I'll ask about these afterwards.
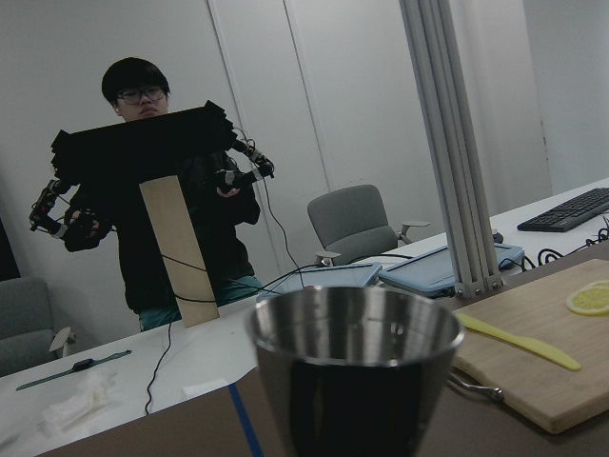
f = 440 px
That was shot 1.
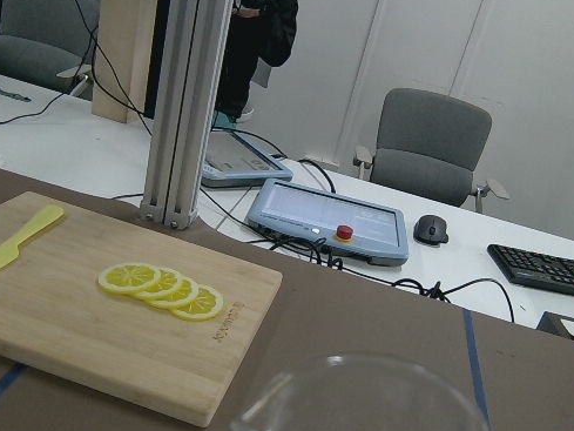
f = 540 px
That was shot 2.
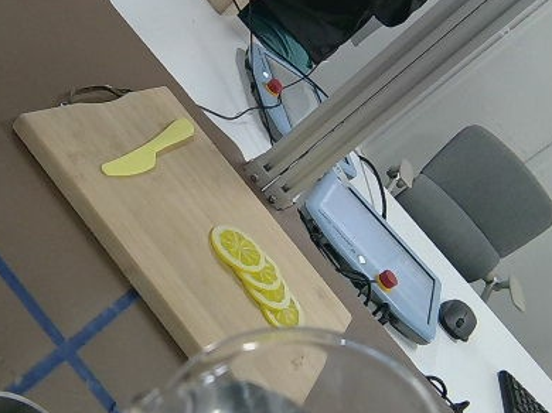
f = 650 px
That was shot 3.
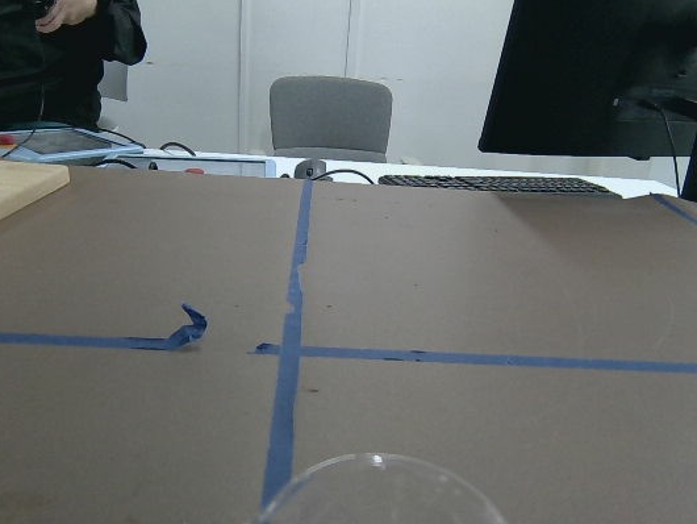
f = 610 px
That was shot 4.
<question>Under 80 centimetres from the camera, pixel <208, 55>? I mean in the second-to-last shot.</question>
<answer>No</answer>
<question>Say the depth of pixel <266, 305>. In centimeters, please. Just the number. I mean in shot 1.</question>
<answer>27.0</answer>
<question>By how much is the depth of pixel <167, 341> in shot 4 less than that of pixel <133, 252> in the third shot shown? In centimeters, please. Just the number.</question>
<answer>20.8</answer>
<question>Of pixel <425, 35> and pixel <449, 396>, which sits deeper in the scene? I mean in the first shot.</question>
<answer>pixel <425, 35></answer>
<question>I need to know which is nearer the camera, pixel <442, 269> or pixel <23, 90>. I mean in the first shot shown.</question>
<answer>pixel <442, 269></answer>
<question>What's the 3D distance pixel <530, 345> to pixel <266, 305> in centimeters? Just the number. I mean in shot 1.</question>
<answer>34.0</answer>
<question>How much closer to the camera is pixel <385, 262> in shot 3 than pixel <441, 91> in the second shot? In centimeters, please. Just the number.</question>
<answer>129.2</answer>
